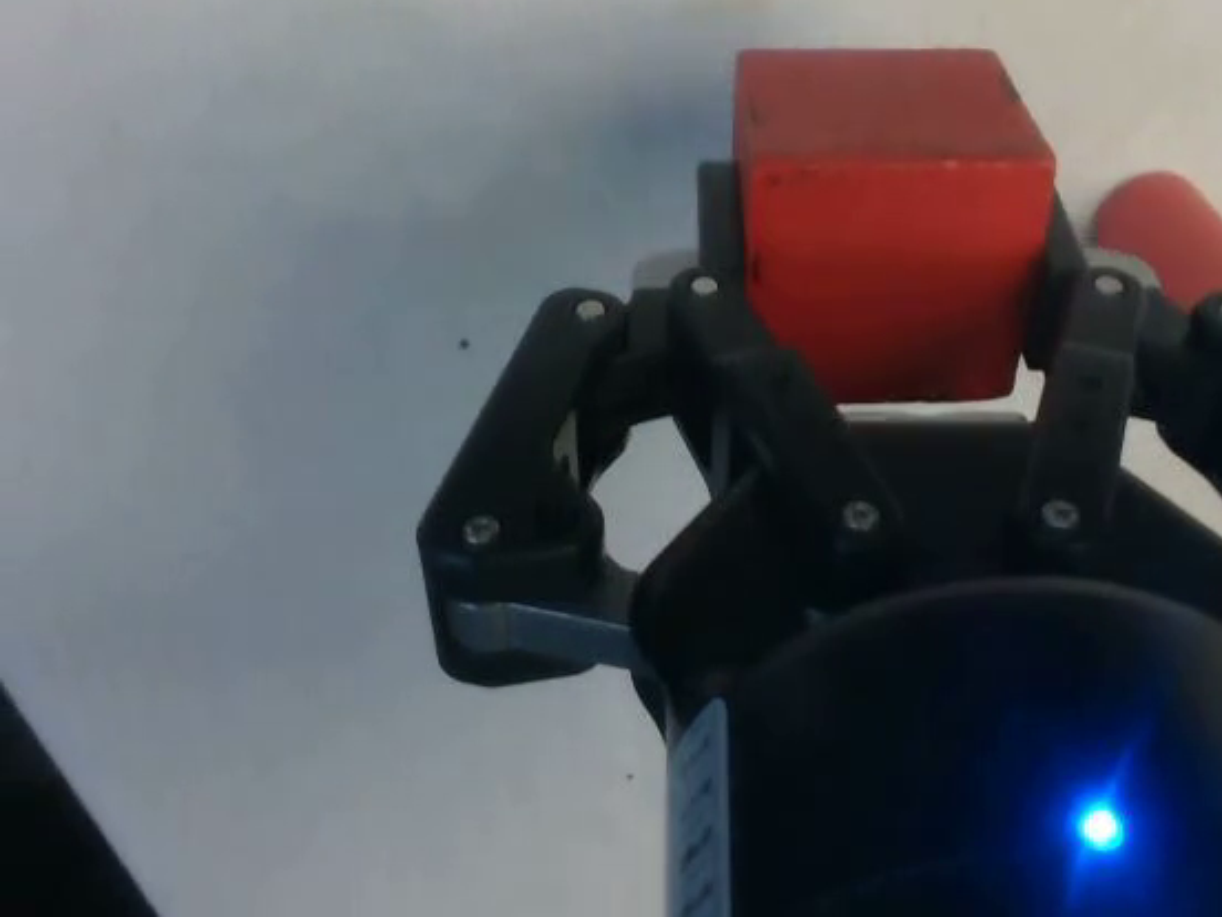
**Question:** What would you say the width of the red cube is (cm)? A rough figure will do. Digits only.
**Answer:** 5

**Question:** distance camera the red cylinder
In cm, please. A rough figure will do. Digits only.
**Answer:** 32

